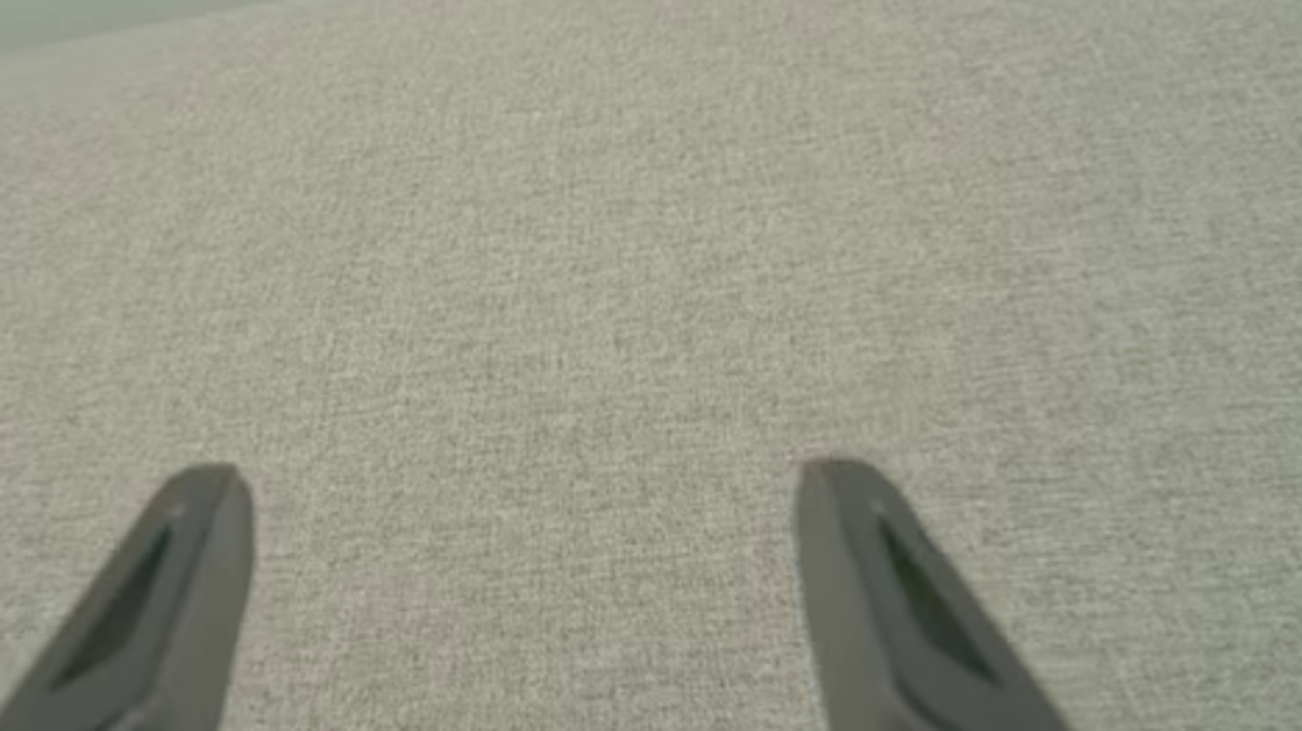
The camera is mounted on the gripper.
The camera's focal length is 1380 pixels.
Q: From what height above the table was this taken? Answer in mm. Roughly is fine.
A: 197
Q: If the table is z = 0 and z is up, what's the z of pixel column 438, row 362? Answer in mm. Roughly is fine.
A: 0
